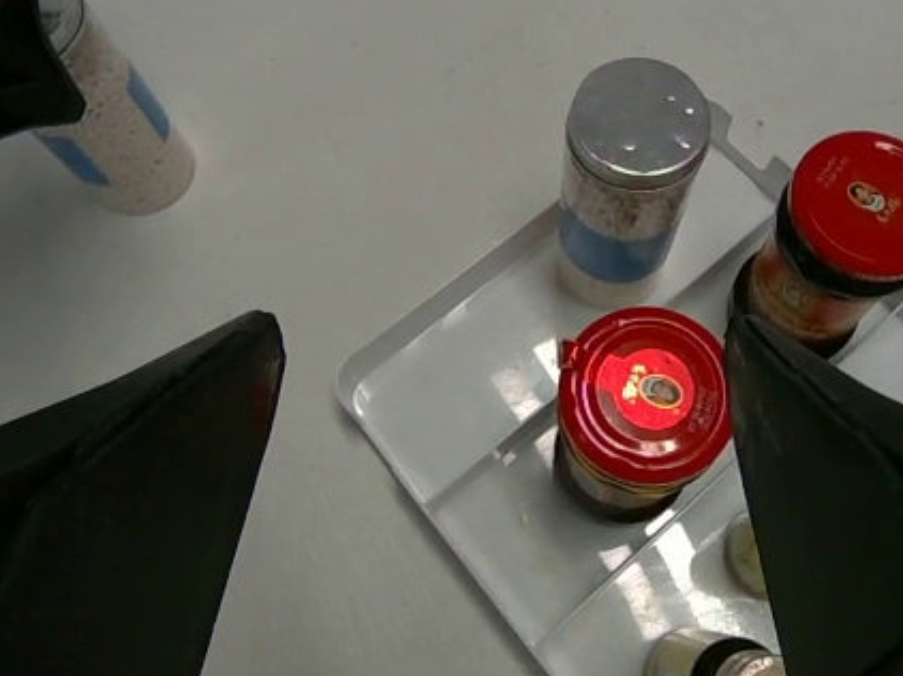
the red-lidded jar at (645,416) lateral displacement from the fingertips ... right by 4 cm
fingertips to the white tray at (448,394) along approach axis ... 13 cm
L/R offset from the jaws to the red lid at (871,206) ... right by 14 cm
forward reach from the jaw tips to the red lid at (871,206) ... 14 cm
the red-lidded jar at (645,416) offset from fingertips along pointing direction ... 6 cm
lateral correction for the white tray ... left
